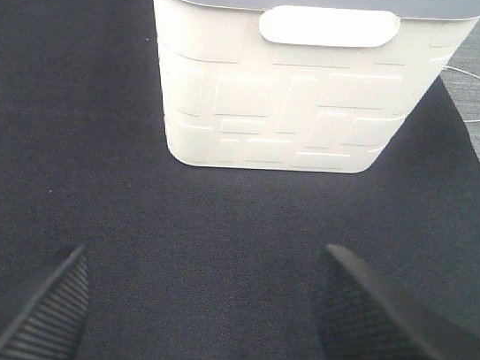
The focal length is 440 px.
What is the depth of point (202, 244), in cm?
39.4
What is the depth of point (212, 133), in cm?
39.4
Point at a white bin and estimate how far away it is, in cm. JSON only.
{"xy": [299, 80], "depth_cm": 33.5}
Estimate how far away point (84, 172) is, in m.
0.434
